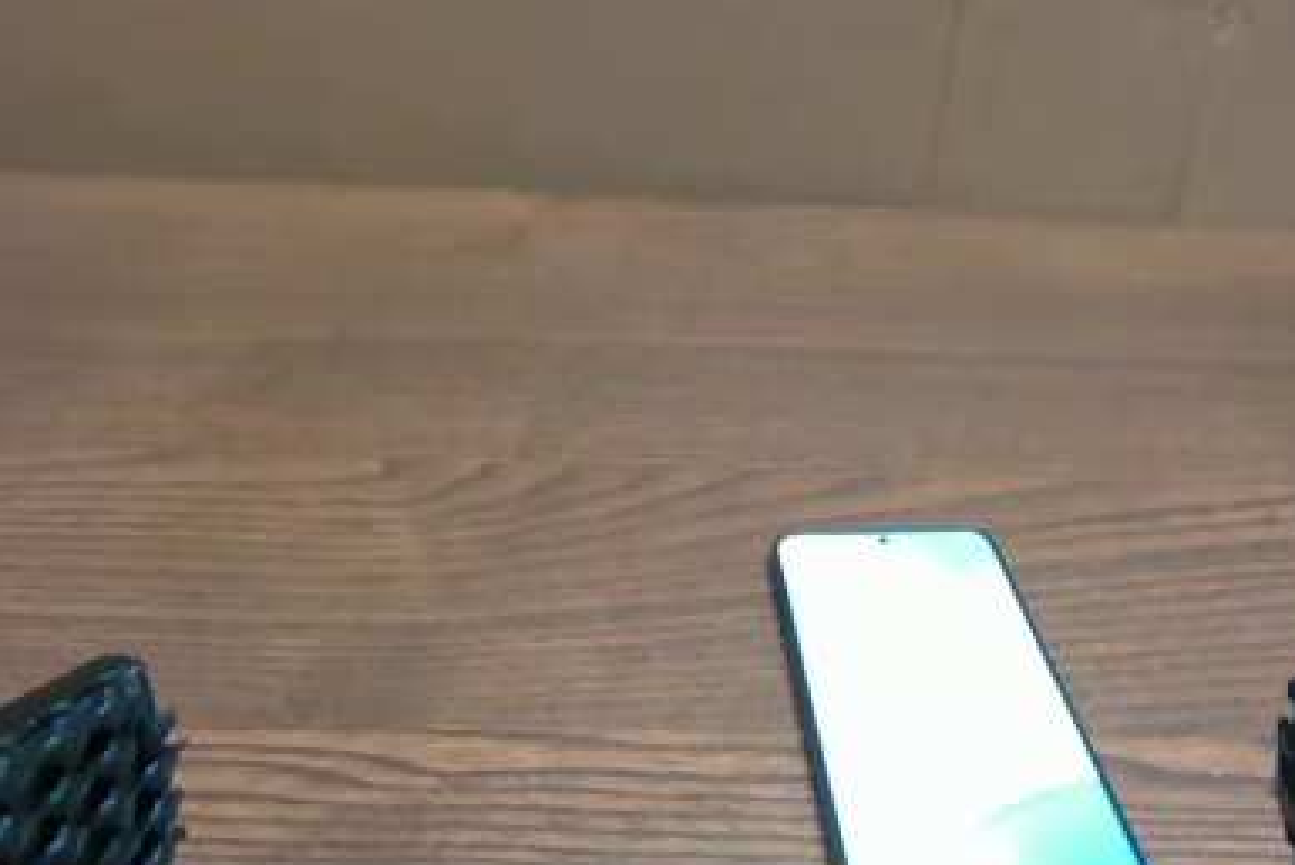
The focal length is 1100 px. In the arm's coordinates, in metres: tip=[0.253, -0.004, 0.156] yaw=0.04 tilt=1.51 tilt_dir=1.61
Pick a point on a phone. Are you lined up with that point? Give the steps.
Phone: pixel (983, 849)
Where the gripper would land, going straight down: below the image
Error right in the image ~ 0.083 m
Error up in the image ~ 0.105 m
Image right, in the arm's axes = (cos(yaw), sin(yaw)) = (cos(0.04), sin(0.04)) = (0.999, 0.040)
Image up, in the arm's axes = (-sin(yaw), cos(yaw)) = (-0.040, 0.999)
Move = error right * image right + error up * image up = 0.083 * (0.999, 0.040) + 0.105 * (-0.040, 0.999) = (0.079, 0.108) m
Target = tip + move = (0.253, -0.004) + (0.079, 0.108) = (0.332, 0.104) m
Distance to move = sqrt(0.079**2 + 0.108**2) = 0.134 m
Lined up (within 0.02 m)? 0.134 >= 0.02, so no
